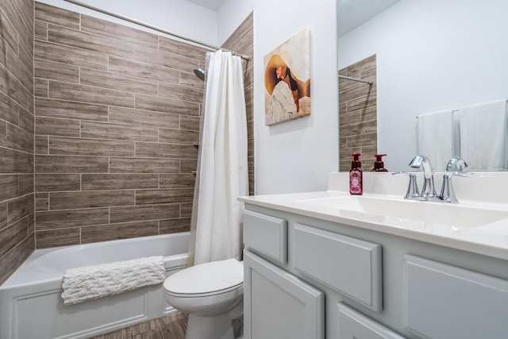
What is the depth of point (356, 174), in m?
1.052
